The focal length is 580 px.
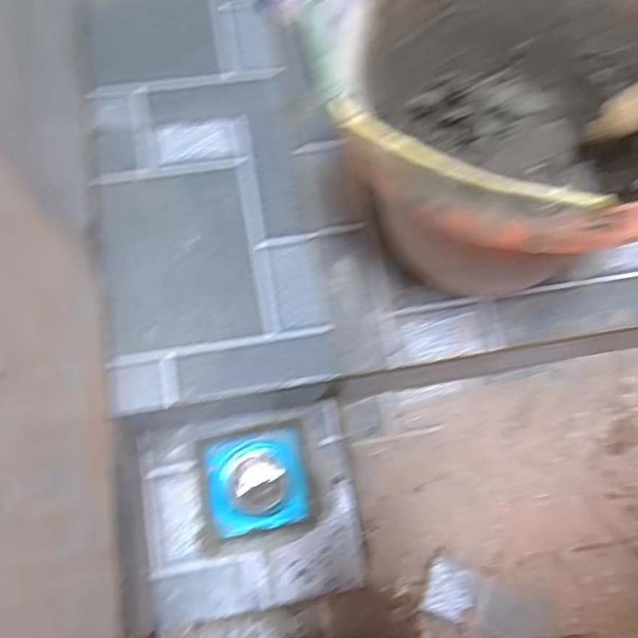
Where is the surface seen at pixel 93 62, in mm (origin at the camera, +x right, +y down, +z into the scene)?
(-246, -276, 695)

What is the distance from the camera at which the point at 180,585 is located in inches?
21.82

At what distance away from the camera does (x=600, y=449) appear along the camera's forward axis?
0.59 metres

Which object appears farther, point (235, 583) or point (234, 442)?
point (234, 442)

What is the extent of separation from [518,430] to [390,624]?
241 mm

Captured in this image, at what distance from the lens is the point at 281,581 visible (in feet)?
1.81

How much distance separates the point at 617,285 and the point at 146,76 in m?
0.55

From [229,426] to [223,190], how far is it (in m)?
0.25

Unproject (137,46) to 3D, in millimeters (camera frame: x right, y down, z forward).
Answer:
(-202, -301, 711)

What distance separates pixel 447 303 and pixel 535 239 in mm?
192

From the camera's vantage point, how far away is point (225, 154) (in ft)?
2.13

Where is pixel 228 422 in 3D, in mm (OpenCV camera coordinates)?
(-95, 110, 608)

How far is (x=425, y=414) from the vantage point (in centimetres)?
60.9

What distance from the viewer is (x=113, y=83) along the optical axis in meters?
0.68

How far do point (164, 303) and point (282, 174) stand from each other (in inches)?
7.33

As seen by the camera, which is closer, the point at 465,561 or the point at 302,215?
the point at 465,561

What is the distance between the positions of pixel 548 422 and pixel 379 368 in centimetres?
20.6

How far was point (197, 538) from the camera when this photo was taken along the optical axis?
57.2cm

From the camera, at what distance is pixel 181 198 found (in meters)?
0.63

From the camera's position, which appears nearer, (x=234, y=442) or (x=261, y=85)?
(x=234, y=442)

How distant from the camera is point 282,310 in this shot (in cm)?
57.8

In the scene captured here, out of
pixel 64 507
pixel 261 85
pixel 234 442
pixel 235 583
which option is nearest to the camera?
pixel 64 507

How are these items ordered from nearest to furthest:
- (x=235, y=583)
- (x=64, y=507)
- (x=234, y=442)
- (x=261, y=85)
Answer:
(x=64, y=507), (x=235, y=583), (x=234, y=442), (x=261, y=85)
